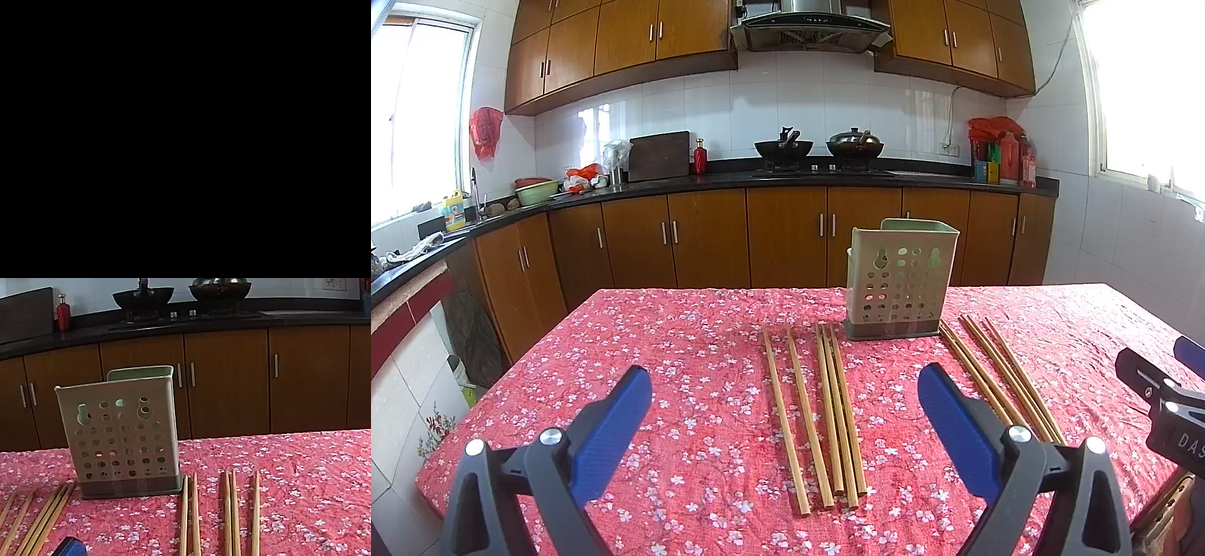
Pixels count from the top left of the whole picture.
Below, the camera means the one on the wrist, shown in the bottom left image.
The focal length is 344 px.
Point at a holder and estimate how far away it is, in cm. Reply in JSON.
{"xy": [123, 435], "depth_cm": 36.4}
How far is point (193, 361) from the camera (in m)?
1.461
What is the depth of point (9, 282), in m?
1.636
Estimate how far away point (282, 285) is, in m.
1.917
